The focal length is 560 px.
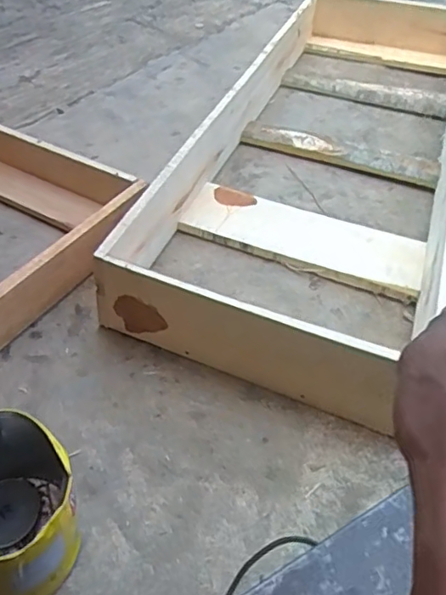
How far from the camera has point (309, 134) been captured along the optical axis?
1.259 meters

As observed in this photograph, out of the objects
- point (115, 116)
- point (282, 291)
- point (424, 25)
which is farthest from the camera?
point (424, 25)

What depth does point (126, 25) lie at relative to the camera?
168.6 centimetres

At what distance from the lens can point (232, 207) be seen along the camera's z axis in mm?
1078

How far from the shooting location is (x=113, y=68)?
4.880ft

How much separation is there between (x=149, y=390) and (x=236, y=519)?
0.213 meters

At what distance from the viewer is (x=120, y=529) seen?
0.684m

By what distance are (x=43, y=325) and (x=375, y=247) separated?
0.601m

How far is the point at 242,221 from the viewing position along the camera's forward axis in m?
1.053

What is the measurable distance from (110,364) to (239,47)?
47.87 inches

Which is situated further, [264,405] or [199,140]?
[199,140]

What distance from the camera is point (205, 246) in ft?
3.380

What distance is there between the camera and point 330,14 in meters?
1.584

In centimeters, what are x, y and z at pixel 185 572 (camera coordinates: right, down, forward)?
(-4.3, 30.9, 66.1)

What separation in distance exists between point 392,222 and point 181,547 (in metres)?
0.749

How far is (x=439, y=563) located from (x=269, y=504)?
0.563 m

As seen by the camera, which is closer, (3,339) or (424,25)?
(3,339)

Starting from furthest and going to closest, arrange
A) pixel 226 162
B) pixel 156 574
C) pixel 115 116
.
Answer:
pixel 115 116 > pixel 226 162 > pixel 156 574

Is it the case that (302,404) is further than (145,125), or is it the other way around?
(145,125)

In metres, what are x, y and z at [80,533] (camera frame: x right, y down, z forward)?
(-0.167, 0.273, 0.669)

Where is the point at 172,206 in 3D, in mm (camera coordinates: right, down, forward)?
(-92, -163, 999)

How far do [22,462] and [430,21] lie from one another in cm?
149.7

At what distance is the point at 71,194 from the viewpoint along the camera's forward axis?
1050mm
